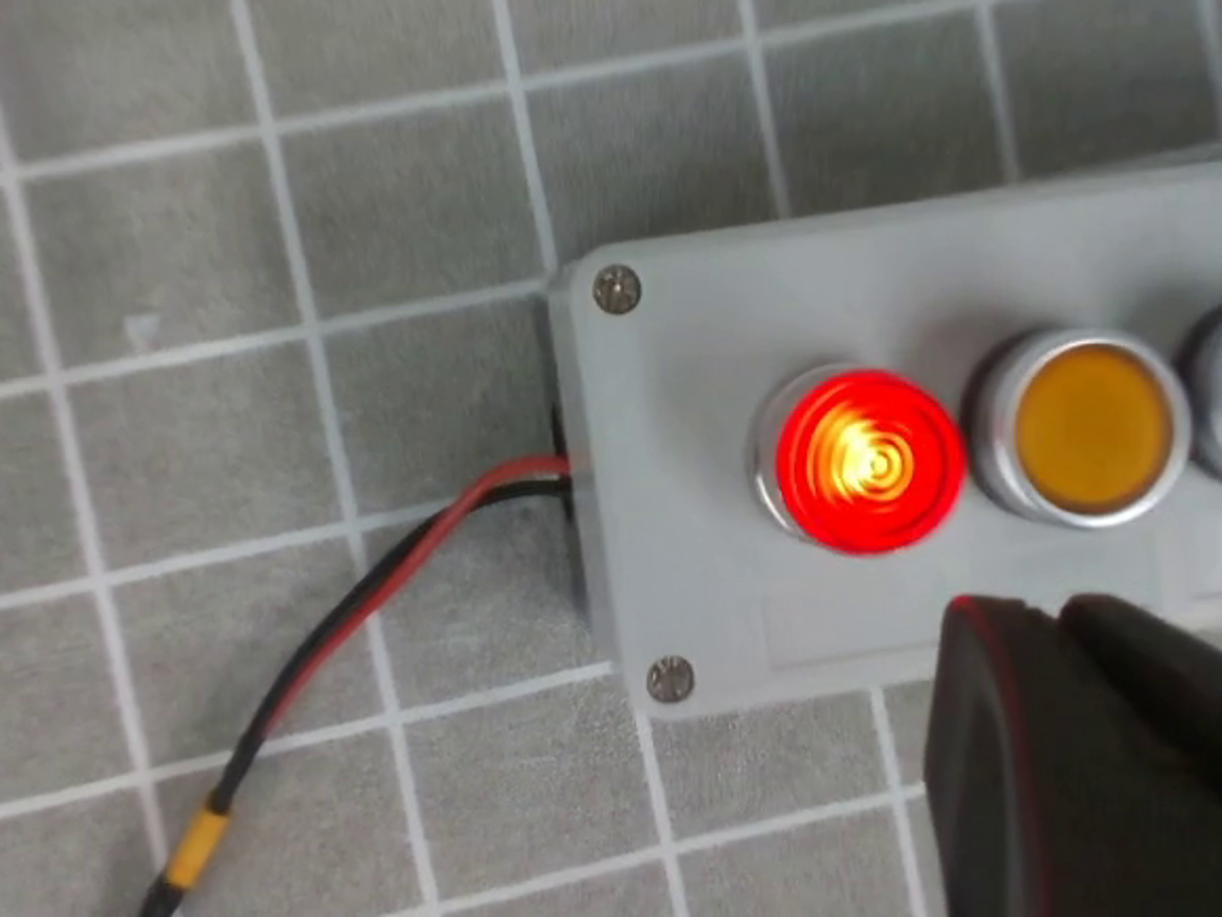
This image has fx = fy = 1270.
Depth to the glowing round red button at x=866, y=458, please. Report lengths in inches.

6.6 inches

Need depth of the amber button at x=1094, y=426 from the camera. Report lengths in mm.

178 millimeters

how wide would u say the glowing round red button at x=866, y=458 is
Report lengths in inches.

1.0 inches

